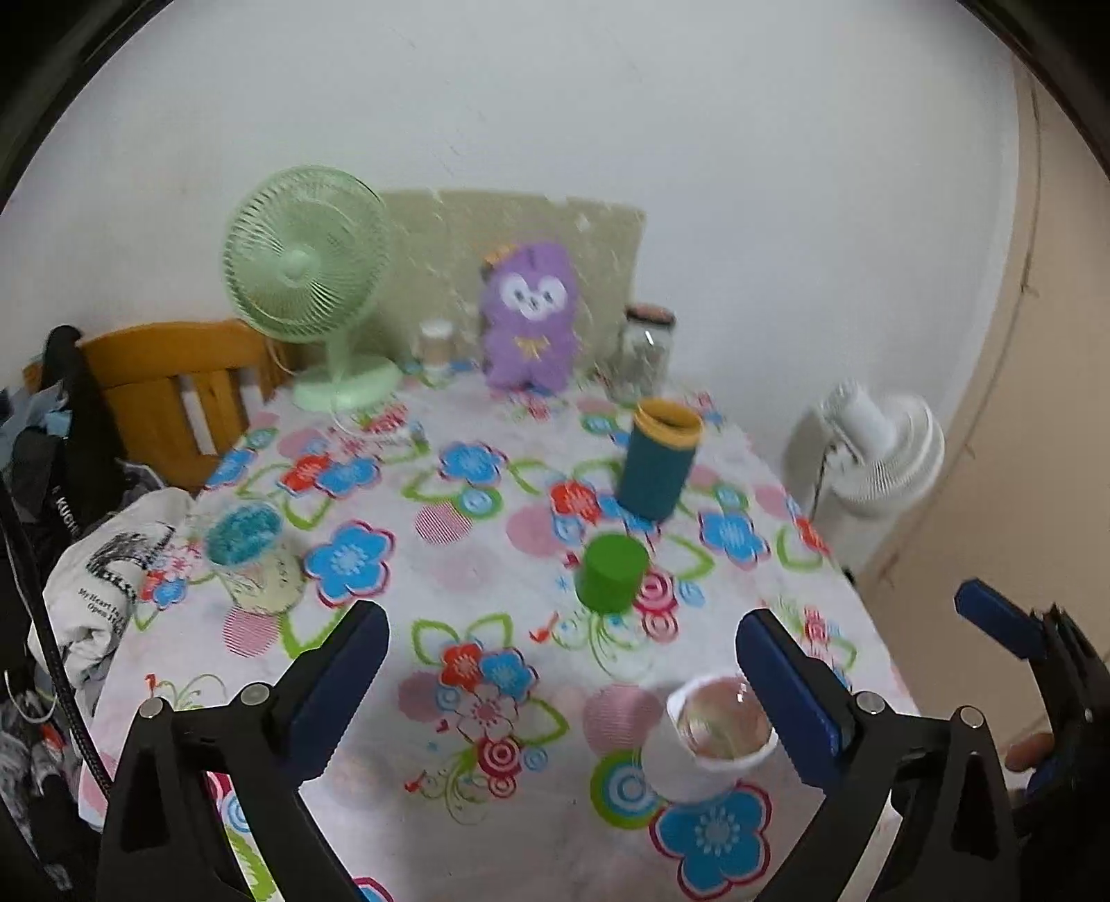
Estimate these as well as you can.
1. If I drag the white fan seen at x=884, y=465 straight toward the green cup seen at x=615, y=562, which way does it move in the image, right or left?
Left
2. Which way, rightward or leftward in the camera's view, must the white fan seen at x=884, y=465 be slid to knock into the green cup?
Leftward
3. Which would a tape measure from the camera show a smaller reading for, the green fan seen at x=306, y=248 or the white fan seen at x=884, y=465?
The green fan
